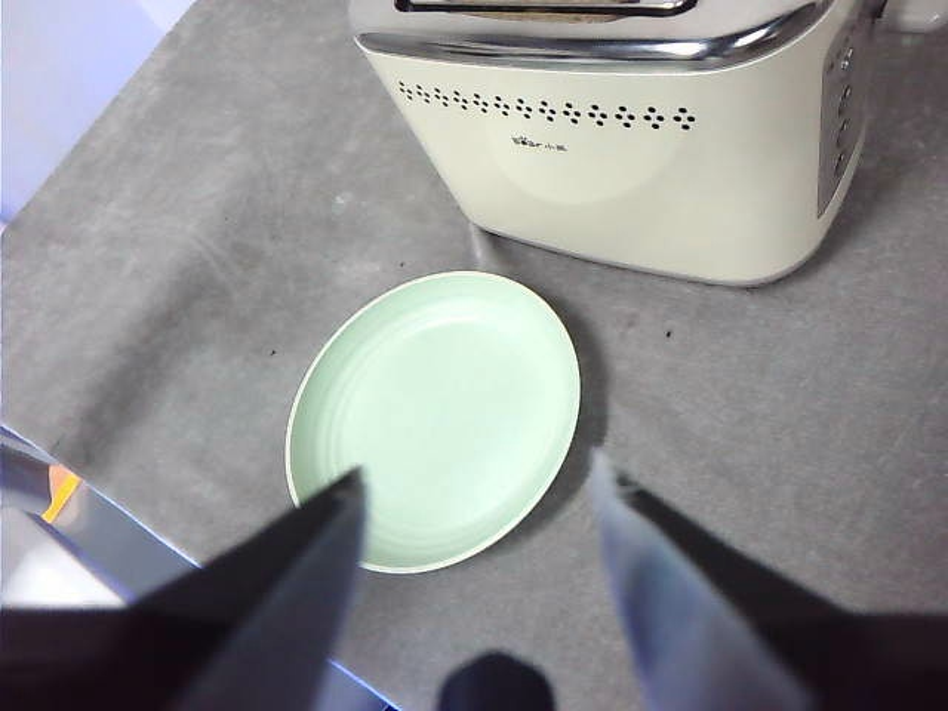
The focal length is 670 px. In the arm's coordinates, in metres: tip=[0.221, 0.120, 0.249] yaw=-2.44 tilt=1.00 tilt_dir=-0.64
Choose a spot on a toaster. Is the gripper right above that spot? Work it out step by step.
Toaster: at (667, 137)
Where the gripper would land: (644, 671)
Gap right in the picture ≈ 0.053 m
Gap up in the picture ≈ 0.193 m
Picture right, in the arm's axes = (cos(yaw), sin(yaw)) = (cos(-2.44), sin(-2.44)) = (-0.764, -0.645)
Picture up, in the arm's axes = (-sin(yaw), cos(yaw)) = (0.645, -0.764)
Move = gap right · picture right + gap up · picture up = 0.053 · (-0.764, -0.645) + 0.193 · (0.645, -0.764) = (0.084, -0.182) m
New position = tip + move = (0.221, 0.120) + (0.084, -0.182) = (0.305, -0.062) m
Length of the move = √(0.084² + (-0.182)²) = 0.200 m
Lined up (within 0.02 m)? 0.200 ≥ 0.02, so no
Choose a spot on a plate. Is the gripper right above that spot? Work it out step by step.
Plate: at (442, 391)
Where the gripper would land: (644, 671)
Gap right in the picture ≈ -0.107 m
Gap up in the picture ≈ 0.168 m
Picture right, in the arm's axes = (cos(yaw), sin(yaw)) = (cos(-2.44), sin(-2.44)) = (-0.764, -0.645)
Picture up, in the arm's axes = (-sin(yaw), cos(yaw)) = (0.645, -0.764)
Move = gap right · picture right + gap up · picture up = -0.107 · (-0.764, -0.645) + 0.168 · (0.645, -0.764) = (0.190, -0.059) m
New position = tip + move = (0.221, 0.120) + (0.190, -0.059) = (0.411, 0.061) m
Length of the move = √(0.190² + (-0.059)²) = 0.199 m
Lined up (within 0.02 m)? 0.199 ≥ 0.02, so no
